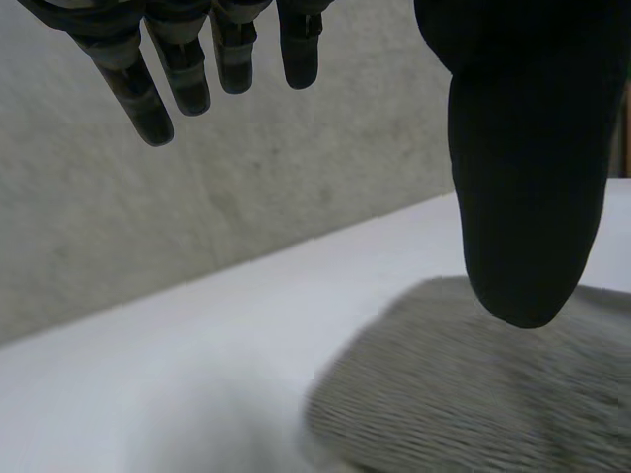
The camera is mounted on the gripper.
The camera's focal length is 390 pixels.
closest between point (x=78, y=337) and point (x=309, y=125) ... point (x=78, y=337)
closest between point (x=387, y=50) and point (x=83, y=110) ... point (x=83, y=110)
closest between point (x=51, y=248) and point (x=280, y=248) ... point (x=51, y=248)
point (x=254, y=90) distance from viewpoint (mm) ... 627
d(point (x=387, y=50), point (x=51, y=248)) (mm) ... 647
